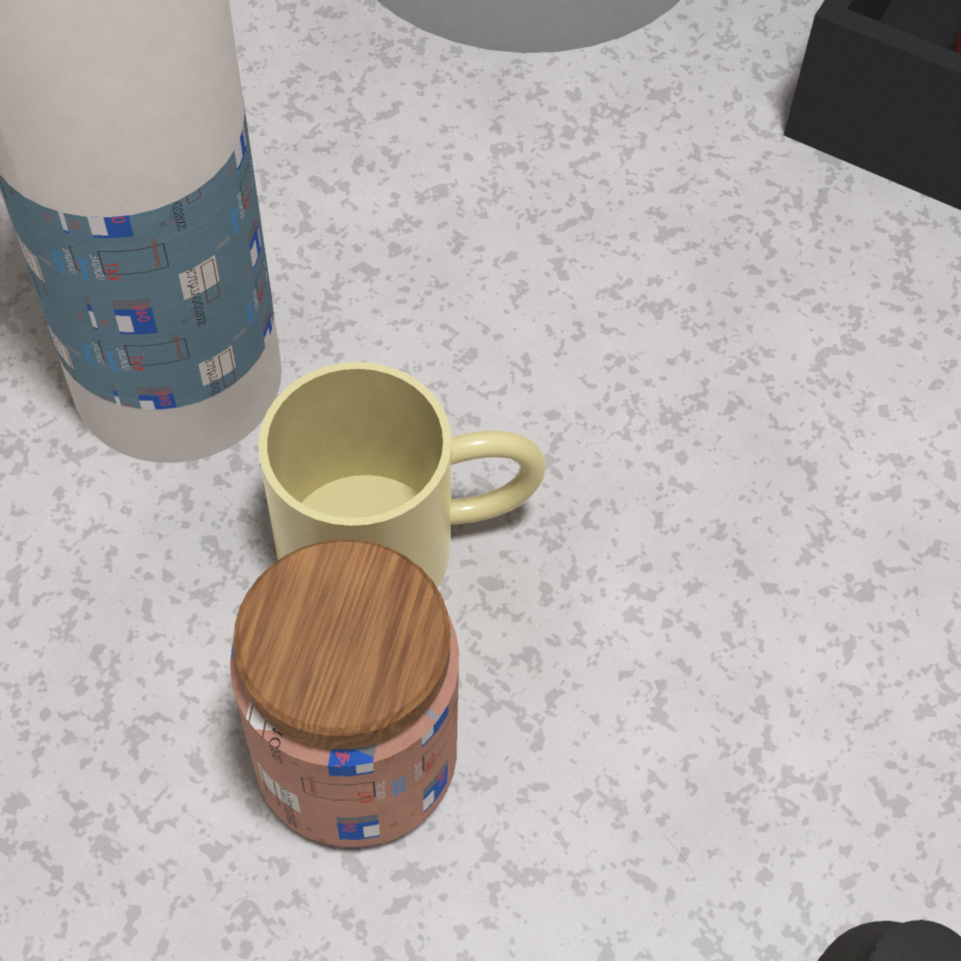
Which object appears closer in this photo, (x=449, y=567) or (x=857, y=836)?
(x=857, y=836)

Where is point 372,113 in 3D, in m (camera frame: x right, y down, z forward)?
(-0.051, -0.172, 0.774)

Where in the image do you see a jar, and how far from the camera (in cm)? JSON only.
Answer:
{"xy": [348, 691], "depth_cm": 51.0}

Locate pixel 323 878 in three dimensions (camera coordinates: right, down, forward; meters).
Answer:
(-0.056, 0.142, 0.587)

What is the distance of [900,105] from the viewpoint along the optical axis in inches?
28.42

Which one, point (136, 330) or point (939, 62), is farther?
point (939, 62)

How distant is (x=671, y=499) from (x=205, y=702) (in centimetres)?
20.3

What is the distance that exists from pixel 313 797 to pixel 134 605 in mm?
135

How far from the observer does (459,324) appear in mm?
713

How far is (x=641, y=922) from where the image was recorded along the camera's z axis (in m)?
0.582

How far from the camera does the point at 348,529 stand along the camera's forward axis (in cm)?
57.3

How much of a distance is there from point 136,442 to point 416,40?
26.3 cm

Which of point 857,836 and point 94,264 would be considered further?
point 857,836

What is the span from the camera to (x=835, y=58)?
72.0 centimetres

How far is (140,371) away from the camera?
0.617m

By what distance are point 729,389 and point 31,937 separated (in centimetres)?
35.1

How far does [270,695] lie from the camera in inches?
20.02

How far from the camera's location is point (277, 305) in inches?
28.18
